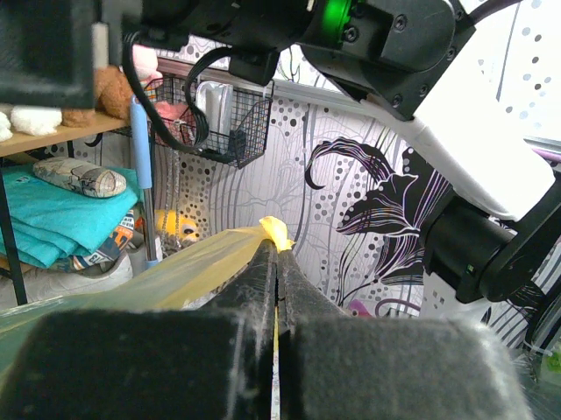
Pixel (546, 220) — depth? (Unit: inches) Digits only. 11.9
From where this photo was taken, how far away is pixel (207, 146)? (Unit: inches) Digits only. 26.0
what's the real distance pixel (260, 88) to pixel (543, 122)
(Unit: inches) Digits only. 20.4
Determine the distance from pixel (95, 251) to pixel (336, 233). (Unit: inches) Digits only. 20.0
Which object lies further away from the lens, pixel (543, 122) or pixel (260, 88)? pixel (260, 88)
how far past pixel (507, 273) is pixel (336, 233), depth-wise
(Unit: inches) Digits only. 19.1
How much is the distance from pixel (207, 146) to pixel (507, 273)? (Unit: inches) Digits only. 20.7
